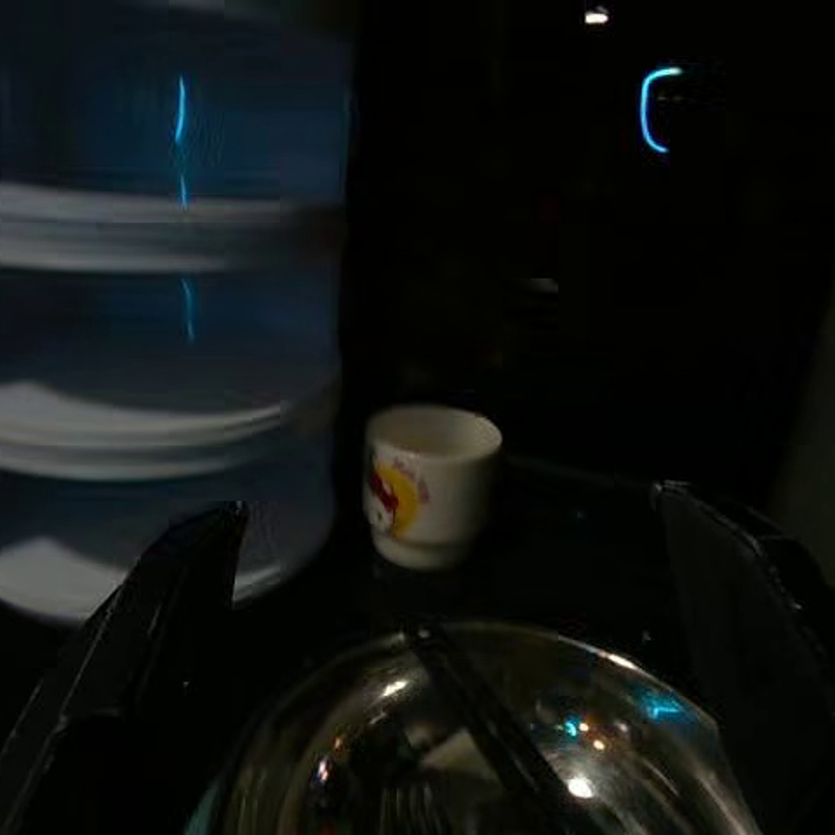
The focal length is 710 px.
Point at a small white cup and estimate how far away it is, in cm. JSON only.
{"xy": [428, 482], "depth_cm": 42.7}
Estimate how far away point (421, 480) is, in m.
0.427
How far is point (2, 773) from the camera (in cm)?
6.1
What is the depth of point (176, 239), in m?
0.328
